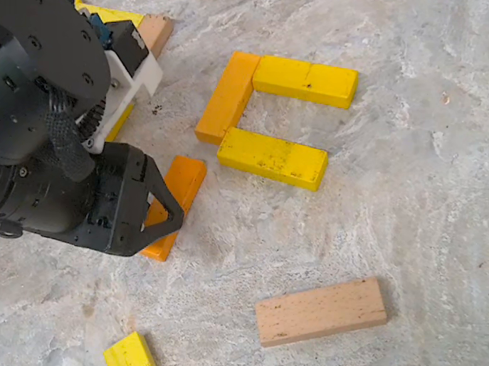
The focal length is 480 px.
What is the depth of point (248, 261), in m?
0.378
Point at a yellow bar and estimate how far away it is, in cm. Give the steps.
Location: (291, 79)
Edge pixels: (254, 72), (355, 90)
Size in pixels = √((355 - 254)² + (90 - 72)²) = 103 px
Real size ≈ 9.3 cm
Depth = focal length · real size / size in pixels = 480 · 9.3 / 103 = 43.3 cm
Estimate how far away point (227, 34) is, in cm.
48.4
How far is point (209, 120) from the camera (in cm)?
42.5
